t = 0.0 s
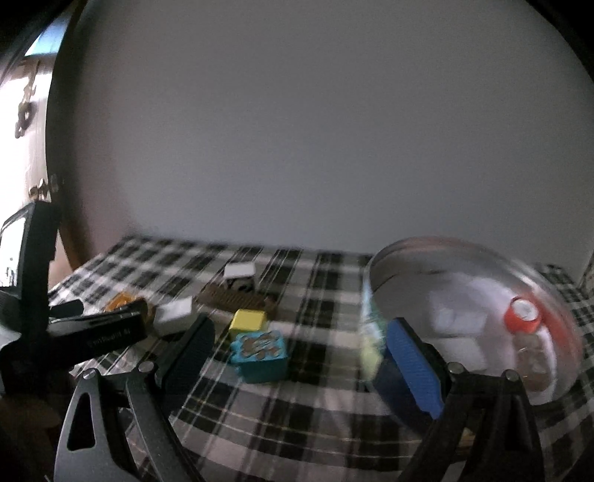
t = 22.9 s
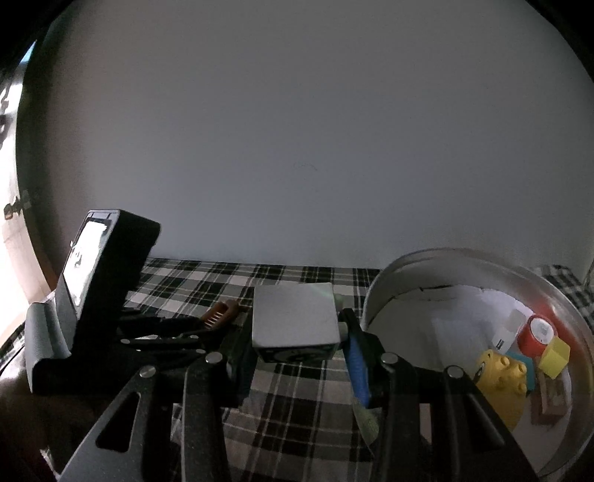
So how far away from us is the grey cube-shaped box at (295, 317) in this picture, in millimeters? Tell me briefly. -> Close to 98 millimeters.
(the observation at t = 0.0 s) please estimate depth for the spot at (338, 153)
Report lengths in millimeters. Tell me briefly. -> About 313 millimeters from the camera.
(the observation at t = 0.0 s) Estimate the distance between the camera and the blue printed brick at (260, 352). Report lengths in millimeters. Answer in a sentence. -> It's about 164 millimeters away.
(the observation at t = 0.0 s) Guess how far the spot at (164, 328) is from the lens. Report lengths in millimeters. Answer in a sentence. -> The camera is 200 millimeters from the spot at (164, 328).
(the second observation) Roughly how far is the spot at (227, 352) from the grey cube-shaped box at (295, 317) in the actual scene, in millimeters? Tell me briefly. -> About 34 millimeters.
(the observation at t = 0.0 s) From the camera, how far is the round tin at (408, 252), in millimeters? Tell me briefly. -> 274 millimeters, roughly.
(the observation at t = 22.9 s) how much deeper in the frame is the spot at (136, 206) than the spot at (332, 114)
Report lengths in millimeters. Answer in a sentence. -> It's 98 millimeters deeper.
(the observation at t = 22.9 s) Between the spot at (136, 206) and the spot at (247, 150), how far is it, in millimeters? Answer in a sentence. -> That's roughly 239 millimeters.
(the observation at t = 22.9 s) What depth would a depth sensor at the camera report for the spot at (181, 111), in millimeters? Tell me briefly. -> Estimated at 247 millimeters.
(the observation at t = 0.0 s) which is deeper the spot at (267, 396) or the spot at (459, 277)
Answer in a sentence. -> The more distant is the spot at (459, 277).
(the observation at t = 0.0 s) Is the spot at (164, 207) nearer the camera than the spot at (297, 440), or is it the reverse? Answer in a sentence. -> The spot at (297, 440) is the nearer one.
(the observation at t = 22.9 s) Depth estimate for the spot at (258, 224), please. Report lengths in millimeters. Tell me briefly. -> 314 millimeters or so.
